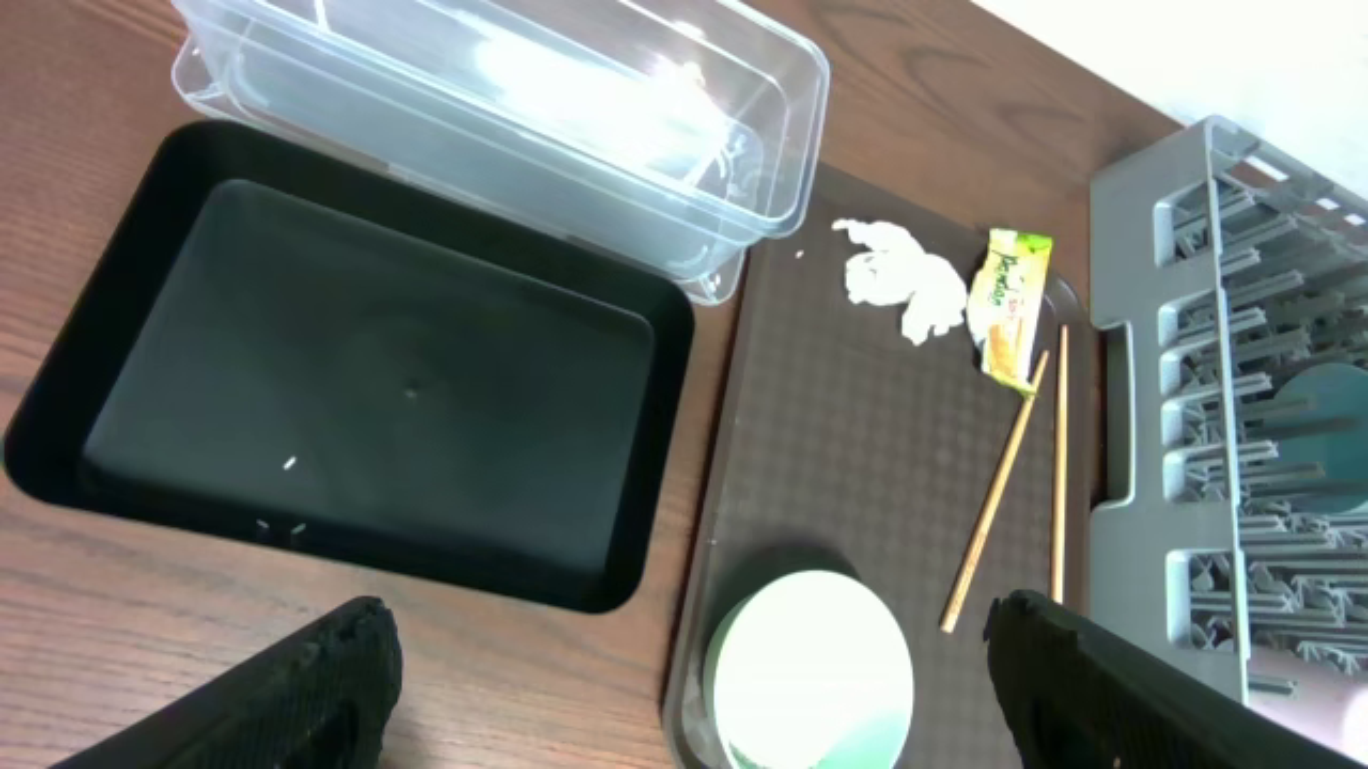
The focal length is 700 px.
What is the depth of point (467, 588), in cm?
34.9
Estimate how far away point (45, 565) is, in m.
0.296
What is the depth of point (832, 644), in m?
0.401
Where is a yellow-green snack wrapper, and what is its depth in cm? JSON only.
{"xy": [1009, 280], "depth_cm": 52.0}
